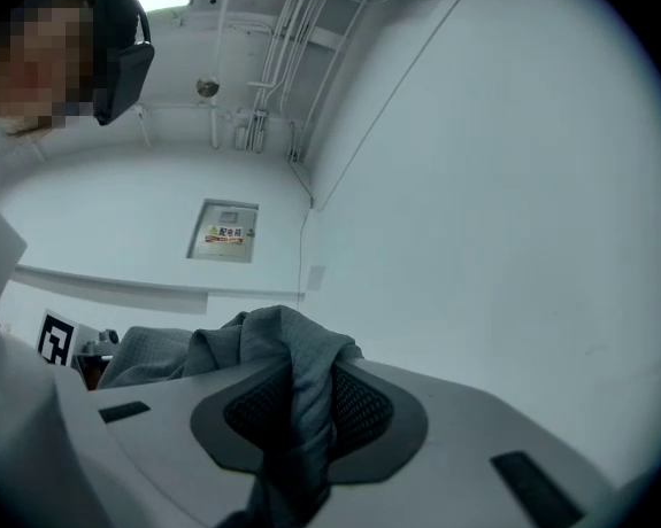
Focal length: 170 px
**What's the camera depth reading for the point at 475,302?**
About 364 mm from the camera.

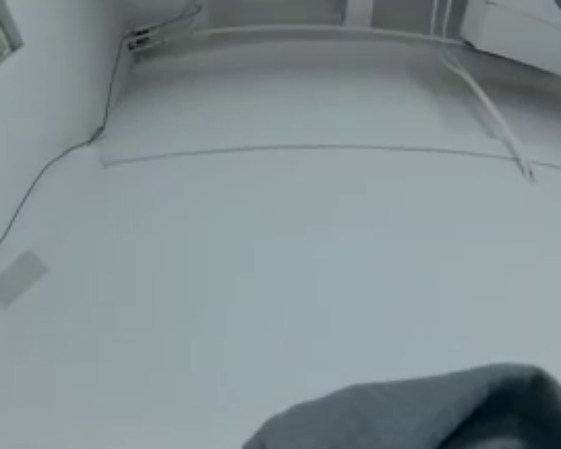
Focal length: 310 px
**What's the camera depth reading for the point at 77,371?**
About 638 mm from the camera.

